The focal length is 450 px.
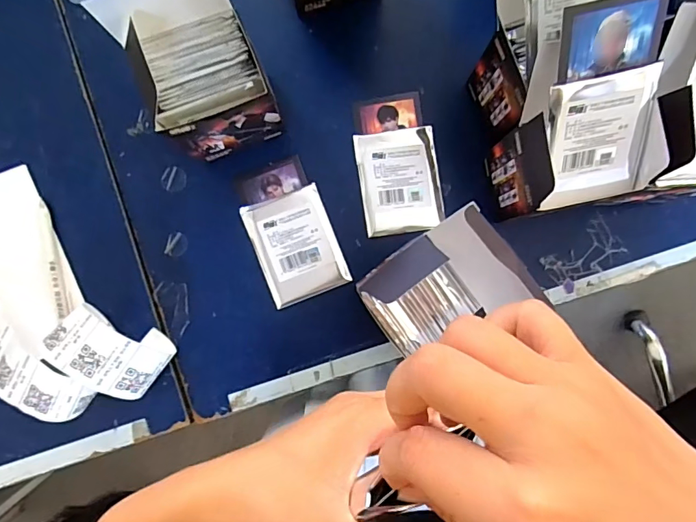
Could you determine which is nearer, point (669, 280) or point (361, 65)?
point (361, 65)

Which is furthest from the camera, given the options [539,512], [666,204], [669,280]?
[669,280]

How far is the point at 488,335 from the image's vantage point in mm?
149

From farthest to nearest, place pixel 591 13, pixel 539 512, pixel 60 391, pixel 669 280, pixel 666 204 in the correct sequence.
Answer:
pixel 669 280, pixel 666 204, pixel 60 391, pixel 591 13, pixel 539 512

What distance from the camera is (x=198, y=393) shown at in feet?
1.512

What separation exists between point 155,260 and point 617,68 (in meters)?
0.428

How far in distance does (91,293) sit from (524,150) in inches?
16.55

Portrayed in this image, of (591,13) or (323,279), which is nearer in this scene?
(591,13)

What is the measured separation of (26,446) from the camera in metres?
0.446

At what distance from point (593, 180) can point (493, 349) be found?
10.60 inches

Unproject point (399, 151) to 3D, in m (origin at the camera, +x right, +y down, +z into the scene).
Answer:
(0.053, -0.111, 0.456)

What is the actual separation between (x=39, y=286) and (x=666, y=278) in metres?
1.372

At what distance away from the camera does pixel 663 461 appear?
0.430 feet

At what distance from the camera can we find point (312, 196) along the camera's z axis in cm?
45.7

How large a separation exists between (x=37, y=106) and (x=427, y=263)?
1.384ft

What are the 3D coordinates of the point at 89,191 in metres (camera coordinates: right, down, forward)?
(-0.253, -0.069, 0.464)

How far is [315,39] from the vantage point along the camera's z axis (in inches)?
18.49

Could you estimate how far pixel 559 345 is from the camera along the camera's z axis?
0.156 metres

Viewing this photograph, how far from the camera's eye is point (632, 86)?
0.302 m

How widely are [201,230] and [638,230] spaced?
44.9 centimetres

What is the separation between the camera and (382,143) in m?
0.456

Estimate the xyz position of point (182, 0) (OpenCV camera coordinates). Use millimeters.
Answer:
(-119, -189, 337)

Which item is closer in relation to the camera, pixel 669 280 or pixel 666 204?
pixel 666 204
